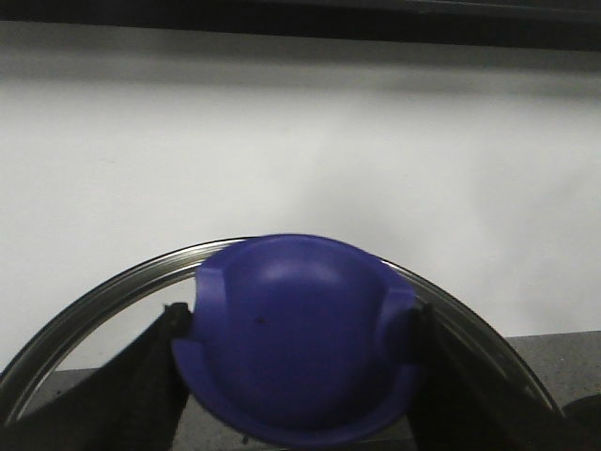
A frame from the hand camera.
how much farther is the spot at (255, 181) compared to the spot at (269, 283)
Give it in millimeters. Just the number.
237

Using depth, how far is the spot at (519, 371) from the spot at (526, 287), in millimeters? Just the number.
331

distance from camera to the spot at (77, 226), in millimeters? Just the number.
348

Between the spot at (526, 287) and the spot at (328, 187), what's closest to the camera?
spot at (328, 187)

Tell me how far into the scene the spot at (481, 354) sits, measured from the camera. Give it in millimeters. Just the number.
168

